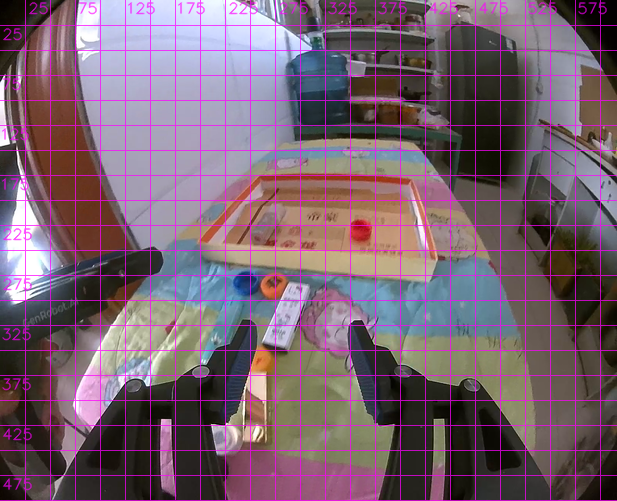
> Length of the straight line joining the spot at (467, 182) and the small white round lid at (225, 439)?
approximately 88.8in
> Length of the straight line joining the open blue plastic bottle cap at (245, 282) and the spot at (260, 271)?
approximately 0.9in
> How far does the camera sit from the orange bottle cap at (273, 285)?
approximately 10.1in
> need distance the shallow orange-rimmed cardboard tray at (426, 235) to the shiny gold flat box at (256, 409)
approximately 10.6in
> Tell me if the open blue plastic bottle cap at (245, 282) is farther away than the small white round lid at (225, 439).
yes
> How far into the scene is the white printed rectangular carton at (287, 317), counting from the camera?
approximately 8.8in
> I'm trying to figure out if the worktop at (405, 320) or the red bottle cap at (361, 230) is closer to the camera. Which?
the worktop
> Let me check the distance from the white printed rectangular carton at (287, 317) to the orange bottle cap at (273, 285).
approximately 1.8in
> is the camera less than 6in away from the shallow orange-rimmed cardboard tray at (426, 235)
no
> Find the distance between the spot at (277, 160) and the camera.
approximately 24.9in
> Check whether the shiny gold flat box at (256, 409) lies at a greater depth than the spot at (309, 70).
no
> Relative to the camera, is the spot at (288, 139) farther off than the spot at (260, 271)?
yes
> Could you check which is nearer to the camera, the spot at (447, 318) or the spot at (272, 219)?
the spot at (447, 318)
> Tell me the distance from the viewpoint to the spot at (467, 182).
approximately 63.8in
